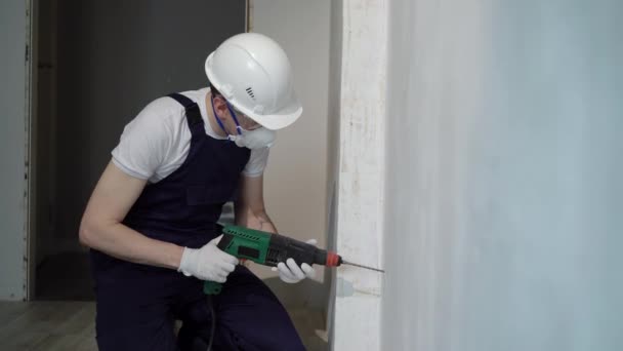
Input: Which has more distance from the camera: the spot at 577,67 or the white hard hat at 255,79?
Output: white hard hat at 255,79
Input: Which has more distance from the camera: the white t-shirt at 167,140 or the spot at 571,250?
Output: white t-shirt at 167,140
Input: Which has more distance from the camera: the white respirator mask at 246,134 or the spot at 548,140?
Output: white respirator mask at 246,134
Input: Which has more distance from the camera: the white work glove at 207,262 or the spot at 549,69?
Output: white work glove at 207,262
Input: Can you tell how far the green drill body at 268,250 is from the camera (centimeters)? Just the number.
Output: 249.5
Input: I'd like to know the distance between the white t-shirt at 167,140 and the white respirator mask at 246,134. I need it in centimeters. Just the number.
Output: 21.2
